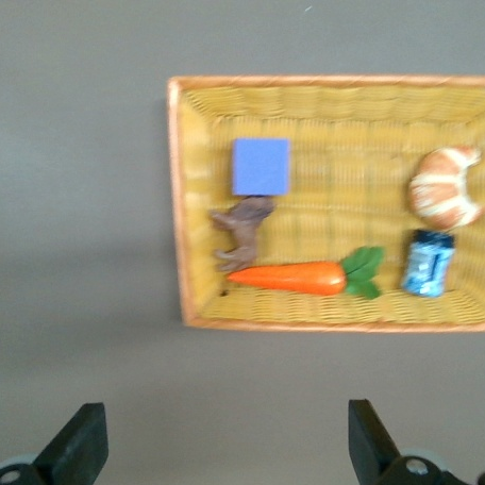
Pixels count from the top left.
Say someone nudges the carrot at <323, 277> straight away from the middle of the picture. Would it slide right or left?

Right.

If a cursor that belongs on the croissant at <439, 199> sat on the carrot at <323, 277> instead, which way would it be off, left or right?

Left.

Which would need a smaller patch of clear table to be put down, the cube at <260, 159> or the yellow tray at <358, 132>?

The cube.

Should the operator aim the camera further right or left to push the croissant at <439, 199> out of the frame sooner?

Left.

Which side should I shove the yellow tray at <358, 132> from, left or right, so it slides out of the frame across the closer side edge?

Left.

